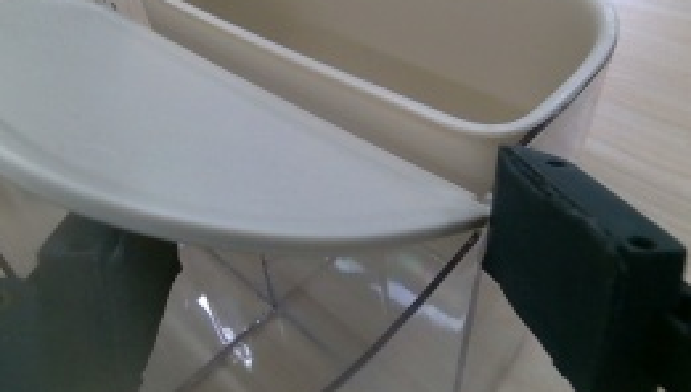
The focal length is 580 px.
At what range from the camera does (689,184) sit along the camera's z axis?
11.65 inches

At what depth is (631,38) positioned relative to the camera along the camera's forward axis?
1.287ft

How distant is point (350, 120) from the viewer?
14.1 cm

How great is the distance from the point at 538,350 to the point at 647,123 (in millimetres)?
164

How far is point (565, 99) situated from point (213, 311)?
0.18 m

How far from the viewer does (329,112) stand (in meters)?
0.15

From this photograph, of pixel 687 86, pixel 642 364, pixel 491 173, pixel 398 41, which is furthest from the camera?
pixel 687 86

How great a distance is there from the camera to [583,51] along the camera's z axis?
156mm

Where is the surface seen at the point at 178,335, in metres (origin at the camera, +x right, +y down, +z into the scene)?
(-0.072, 0.060, 0.248)

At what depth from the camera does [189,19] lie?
17.2 centimetres

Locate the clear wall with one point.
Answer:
(321, 364)

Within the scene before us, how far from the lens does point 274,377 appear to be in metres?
0.23

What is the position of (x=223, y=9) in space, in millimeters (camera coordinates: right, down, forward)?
(-50, -77, 228)

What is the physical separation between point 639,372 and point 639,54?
13.95 inches

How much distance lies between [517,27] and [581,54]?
0.089 ft

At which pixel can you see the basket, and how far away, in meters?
[361, 6], 0.219 meters

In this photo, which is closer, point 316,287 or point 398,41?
point 398,41

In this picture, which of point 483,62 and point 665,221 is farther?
point 665,221

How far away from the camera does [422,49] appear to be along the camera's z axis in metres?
0.21
